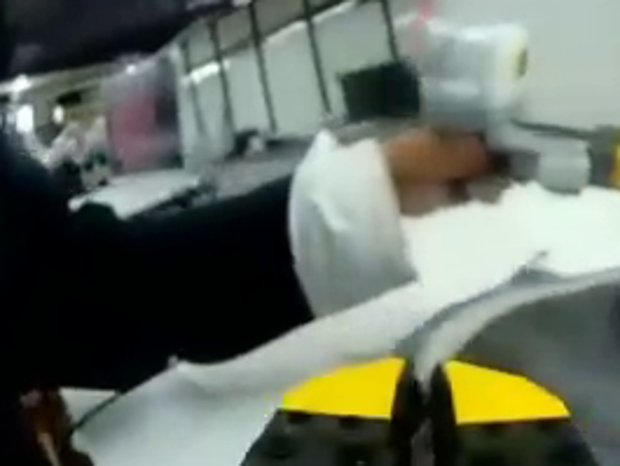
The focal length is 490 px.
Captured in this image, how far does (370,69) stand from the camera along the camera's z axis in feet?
11.592

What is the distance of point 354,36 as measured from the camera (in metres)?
4.188

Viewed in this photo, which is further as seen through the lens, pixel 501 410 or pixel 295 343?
pixel 295 343

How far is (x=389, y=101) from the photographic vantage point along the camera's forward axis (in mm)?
3429

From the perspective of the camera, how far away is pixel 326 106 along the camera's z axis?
4.704m

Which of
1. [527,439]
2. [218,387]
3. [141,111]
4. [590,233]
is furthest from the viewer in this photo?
[141,111]

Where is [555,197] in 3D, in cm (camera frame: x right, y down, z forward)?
(38.0, -4.6, 70.6)

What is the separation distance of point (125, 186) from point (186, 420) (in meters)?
0.689

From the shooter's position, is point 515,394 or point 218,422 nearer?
point 515,394

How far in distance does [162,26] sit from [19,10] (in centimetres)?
37.0

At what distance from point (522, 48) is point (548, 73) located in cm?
274.7

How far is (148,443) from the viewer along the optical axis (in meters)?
0.361

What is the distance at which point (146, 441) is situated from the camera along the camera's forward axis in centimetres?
36.5

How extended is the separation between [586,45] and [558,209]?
7.663 ft

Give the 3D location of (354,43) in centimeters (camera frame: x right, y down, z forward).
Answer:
(37.3, -169.1, 421.2)

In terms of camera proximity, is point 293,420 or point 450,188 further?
point 450,188

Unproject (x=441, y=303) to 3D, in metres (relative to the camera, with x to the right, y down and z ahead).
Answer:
(0.128, 0.073, 0.485)

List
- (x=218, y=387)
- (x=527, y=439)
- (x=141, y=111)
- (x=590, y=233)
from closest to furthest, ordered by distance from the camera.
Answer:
(x=527, y=439) < (x=218, y=387) < (x=590, y=233) < (x=141, y=111)

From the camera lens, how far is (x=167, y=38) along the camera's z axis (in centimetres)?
88.2

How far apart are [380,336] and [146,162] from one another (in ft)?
2.222

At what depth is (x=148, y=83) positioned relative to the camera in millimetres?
911

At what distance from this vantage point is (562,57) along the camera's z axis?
8.187 feet

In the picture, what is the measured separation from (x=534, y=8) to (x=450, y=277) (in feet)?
8.683
